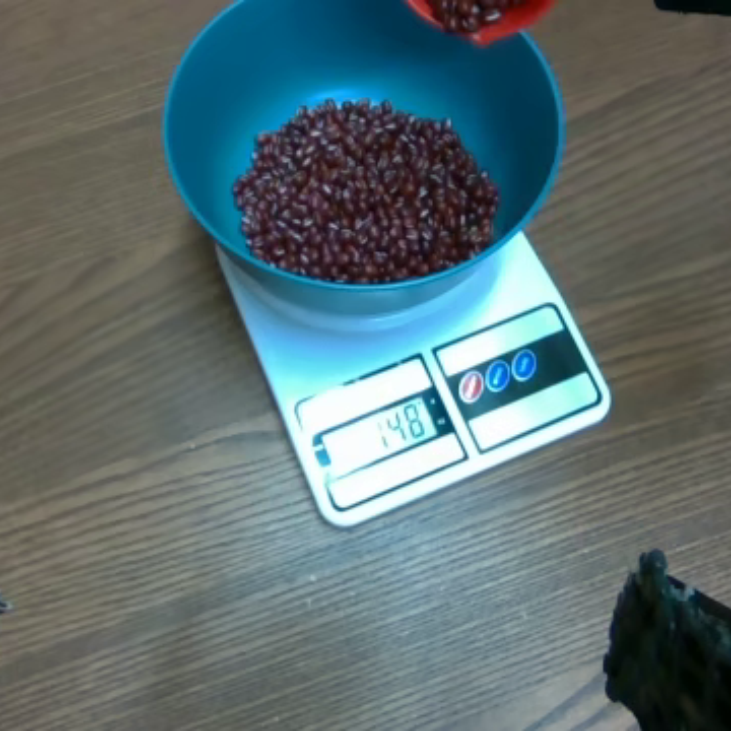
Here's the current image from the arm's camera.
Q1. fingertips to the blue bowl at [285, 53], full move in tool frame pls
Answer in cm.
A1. left 1.4, up 6.8, forward 29.2

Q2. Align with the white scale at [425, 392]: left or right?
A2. right

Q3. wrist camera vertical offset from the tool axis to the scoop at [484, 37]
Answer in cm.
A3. up 7.5

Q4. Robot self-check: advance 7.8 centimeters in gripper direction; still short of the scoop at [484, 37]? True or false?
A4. True

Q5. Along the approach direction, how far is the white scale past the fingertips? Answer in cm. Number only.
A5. 21.1

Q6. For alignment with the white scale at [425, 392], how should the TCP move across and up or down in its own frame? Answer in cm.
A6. right 5.4, down 8.0

